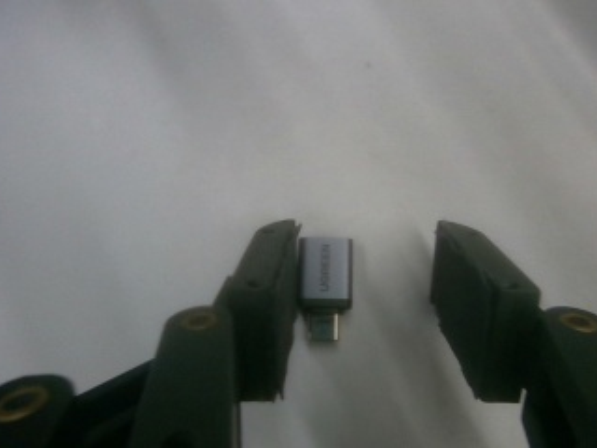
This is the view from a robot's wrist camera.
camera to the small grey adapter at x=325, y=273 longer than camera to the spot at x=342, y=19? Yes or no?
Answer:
no
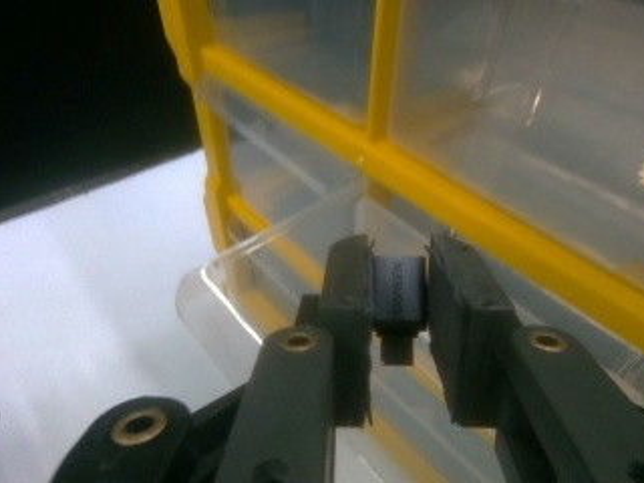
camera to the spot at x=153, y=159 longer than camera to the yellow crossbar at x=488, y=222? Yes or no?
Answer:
yes
